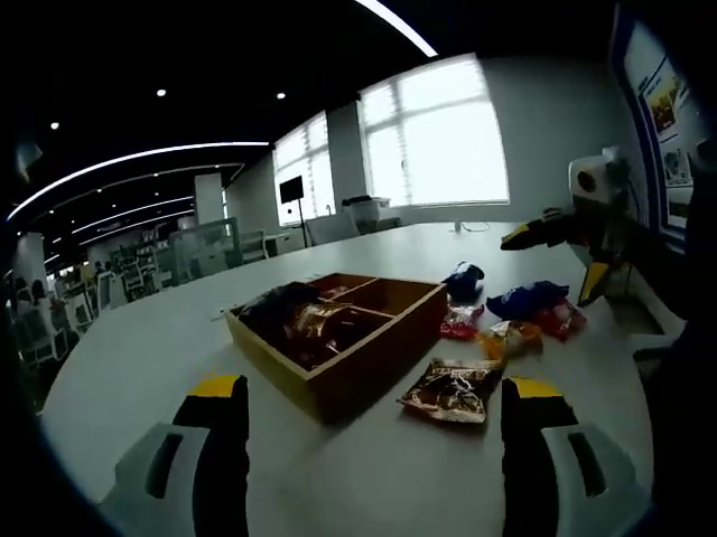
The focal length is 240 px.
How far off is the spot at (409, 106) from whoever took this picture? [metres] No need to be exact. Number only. 2.25
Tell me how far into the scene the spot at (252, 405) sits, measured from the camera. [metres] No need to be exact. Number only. 0.16
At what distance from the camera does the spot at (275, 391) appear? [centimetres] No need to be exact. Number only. 18
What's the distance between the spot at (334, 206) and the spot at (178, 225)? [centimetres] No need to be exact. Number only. 411
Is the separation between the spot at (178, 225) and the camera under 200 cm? No.
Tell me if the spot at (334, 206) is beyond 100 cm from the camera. Yes.
